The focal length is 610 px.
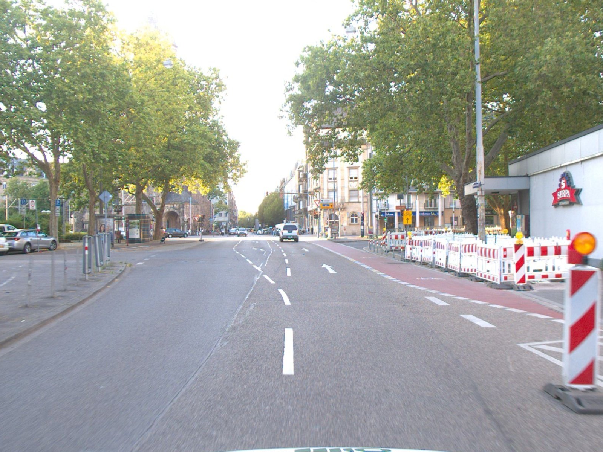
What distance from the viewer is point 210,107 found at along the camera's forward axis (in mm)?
64788

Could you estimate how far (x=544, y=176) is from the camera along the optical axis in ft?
82.4

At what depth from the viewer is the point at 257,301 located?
12.9 m

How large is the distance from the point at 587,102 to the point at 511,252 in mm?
10389

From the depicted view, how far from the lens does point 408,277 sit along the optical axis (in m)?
19.5

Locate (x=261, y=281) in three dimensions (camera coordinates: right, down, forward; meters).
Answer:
(-1.14, 1.50, 17.38)

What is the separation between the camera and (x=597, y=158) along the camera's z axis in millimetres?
19851

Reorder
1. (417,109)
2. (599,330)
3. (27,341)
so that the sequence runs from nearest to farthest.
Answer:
(599,330), (27,341), (417,109)

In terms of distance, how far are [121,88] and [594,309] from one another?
40.4m

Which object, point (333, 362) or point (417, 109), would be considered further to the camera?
point (417, 109)

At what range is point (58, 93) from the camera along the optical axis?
37.1m

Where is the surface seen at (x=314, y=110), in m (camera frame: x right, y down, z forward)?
(0.81, -6.80, 37.42)

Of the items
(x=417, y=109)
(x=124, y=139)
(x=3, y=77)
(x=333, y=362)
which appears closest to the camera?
(x=333, y=362)

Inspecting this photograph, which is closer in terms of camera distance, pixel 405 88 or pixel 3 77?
pixel 405 88

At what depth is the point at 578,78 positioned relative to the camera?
2263 cm

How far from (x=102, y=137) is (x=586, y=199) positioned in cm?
3163

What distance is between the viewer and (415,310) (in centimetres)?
1192

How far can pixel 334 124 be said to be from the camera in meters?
36.2

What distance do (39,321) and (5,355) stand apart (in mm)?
2174

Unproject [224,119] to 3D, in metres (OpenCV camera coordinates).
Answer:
(-9.72, -12.73, 76.81)

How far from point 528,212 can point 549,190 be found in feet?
9.30

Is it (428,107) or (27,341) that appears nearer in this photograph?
(27,341)

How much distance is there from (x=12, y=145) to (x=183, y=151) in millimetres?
21789
